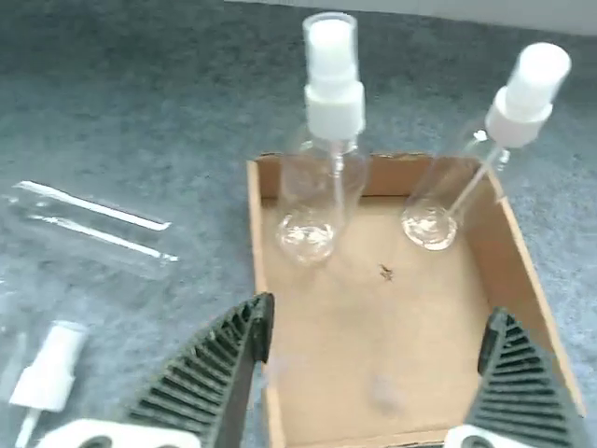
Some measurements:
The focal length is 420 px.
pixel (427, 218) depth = 27.3 centimeters
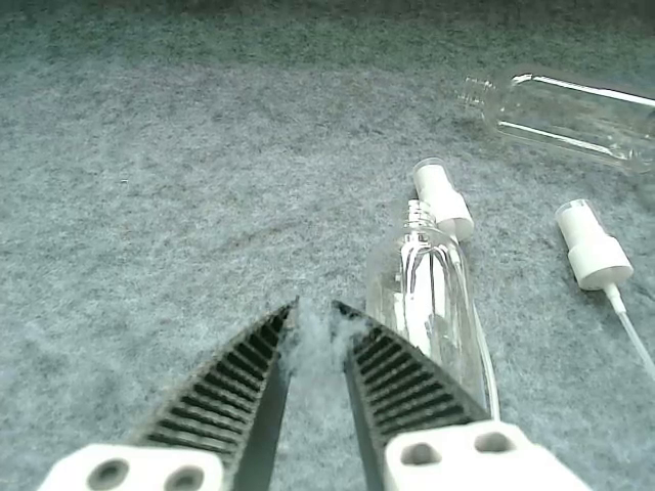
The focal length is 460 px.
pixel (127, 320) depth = 20.0 centimeters
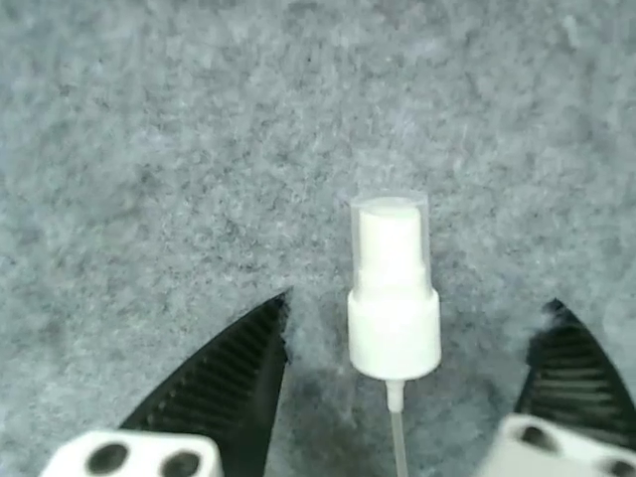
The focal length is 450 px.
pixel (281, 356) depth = 12.3 centimeters
